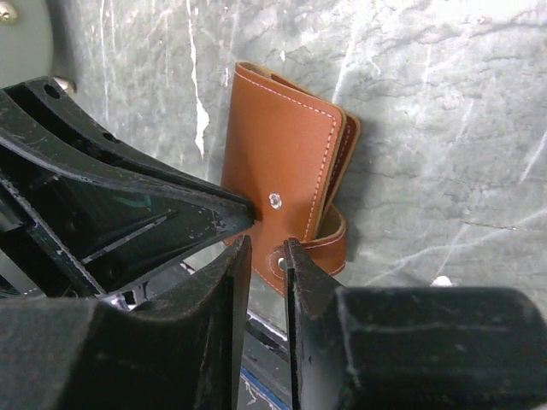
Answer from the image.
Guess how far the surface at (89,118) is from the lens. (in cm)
17.1 cm.

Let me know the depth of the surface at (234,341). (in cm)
9.4 cm.

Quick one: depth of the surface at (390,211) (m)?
0.139 m.

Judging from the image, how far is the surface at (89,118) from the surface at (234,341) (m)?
0.141 m.

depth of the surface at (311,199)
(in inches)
5.6 in.

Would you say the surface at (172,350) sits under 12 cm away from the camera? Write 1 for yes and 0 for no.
1

